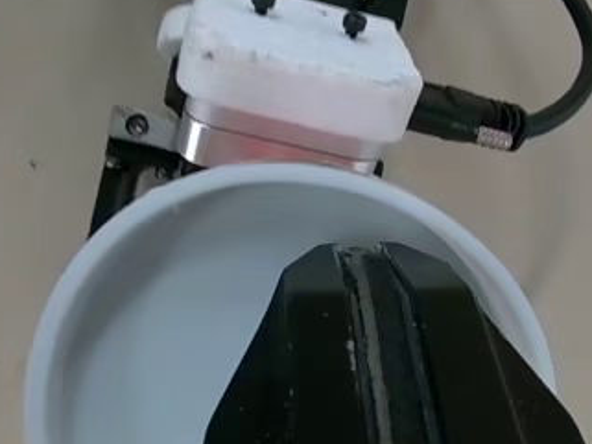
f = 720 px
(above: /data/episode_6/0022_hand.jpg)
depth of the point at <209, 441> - 6.4 centimeters
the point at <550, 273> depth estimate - 27.5 centimeters
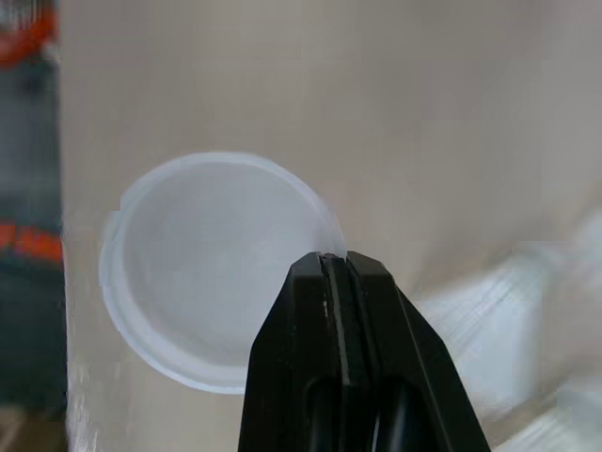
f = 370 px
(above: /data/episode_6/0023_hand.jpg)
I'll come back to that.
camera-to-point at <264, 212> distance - 10.7 centimeters
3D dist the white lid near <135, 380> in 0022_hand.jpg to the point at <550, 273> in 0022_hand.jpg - 21.2 centimeters
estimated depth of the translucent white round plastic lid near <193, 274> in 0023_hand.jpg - 11.1 centimeters
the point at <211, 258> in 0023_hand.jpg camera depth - 11.1 centimeters
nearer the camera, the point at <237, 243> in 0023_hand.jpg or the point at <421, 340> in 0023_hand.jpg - The point at <421, 340> in 0023_hand.jpg
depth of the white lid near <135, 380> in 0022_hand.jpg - 10.0 centimeters
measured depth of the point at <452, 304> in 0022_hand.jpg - 7.1 centimeters
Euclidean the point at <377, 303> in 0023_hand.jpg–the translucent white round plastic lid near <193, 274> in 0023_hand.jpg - 6.4 centimeters
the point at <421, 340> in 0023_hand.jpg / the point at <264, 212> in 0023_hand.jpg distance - 5.9 centimeters
